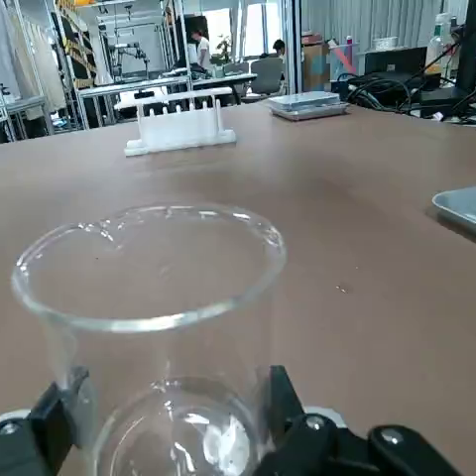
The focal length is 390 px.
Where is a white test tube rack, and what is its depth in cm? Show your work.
Position in the image: (193, 128)
Endpoints: (172, 94), (179, 148)
Apparent span = √((179 − 172)² + (148 − 94)²) = 54 px
Physical span ≈ 10.5 cm
Distance from the camera = focal length × physical span ÷ apparent span = 390 × 10.5 ÷ 54 = 75.8 cm
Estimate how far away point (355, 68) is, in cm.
117.7
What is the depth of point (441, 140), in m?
0.56
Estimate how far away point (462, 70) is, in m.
0.91
